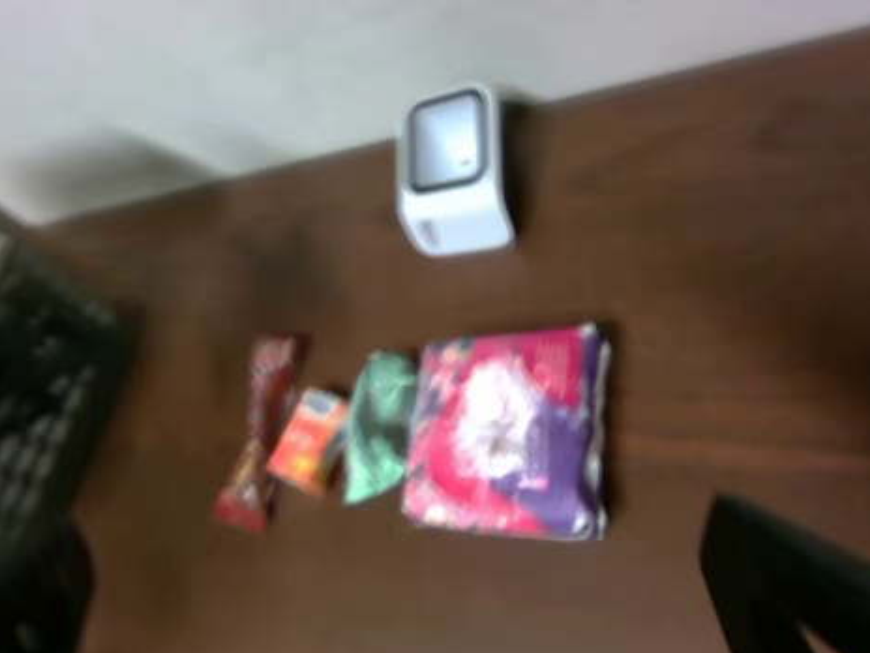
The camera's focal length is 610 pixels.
Prompt: Is the gripper's left side, from the camera's view, the side facing the orange packet at pixel (300, 460)?
[A] no [B] yes
Response: [B] yes

Prompt: If only the right half of the picture were blacked out, would the red snack packet at pixel (242, 505) be mostly blacked out too?
[A] yes [B] no
Response: [B] no

